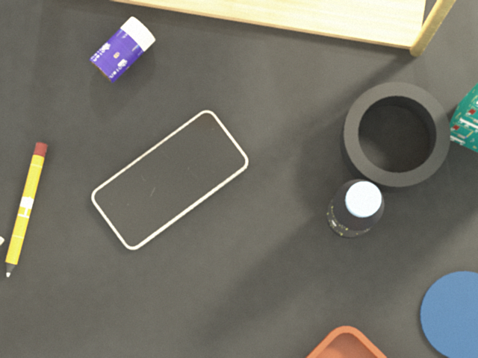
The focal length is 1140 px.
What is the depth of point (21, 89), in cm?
115.4
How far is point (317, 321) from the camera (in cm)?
112.1
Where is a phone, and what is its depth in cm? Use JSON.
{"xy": [169, 180], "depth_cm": 113.3}
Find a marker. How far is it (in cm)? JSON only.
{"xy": [25, 206], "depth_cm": 112.7}
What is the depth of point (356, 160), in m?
1.095
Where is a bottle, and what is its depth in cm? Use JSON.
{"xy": [355, 209], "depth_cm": 99.8}
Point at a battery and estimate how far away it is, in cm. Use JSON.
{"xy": [122, 49], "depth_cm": 112.7}
